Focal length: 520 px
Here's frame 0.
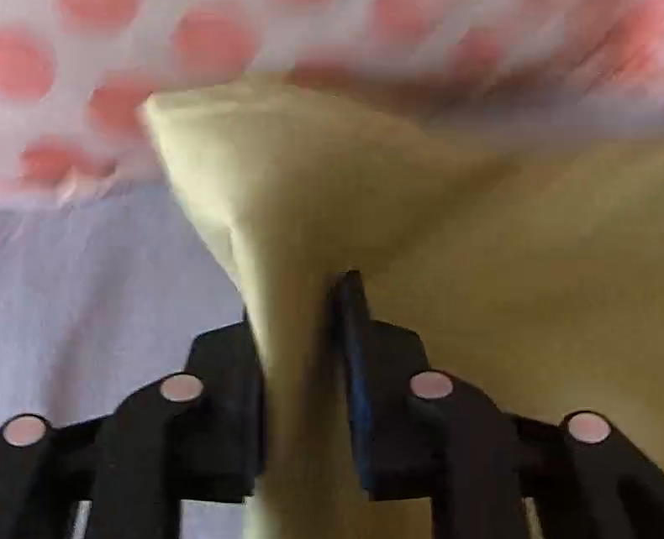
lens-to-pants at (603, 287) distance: 16 centimetres.
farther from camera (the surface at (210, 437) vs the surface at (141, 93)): The surface at (141, 93).
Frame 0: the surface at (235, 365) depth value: 10 centimetres.
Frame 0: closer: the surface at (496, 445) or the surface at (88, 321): The surface at (496, 445).
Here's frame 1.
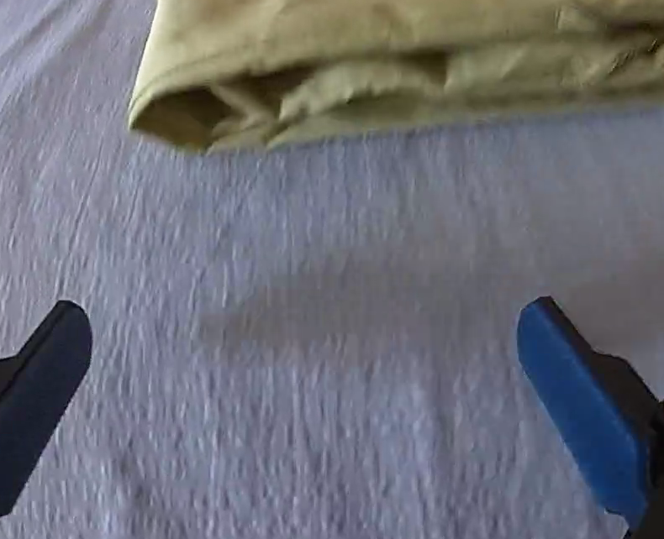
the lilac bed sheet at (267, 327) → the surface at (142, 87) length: 7 centimetres.
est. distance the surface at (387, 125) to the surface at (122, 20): 13 centimetres.
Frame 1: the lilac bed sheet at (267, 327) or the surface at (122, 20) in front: The lilac bed sheet at (267, 327).
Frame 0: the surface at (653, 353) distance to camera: 15 centimetres.
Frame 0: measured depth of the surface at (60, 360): 15 centimetres.
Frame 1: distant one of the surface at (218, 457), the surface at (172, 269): The surface at (172, 269).
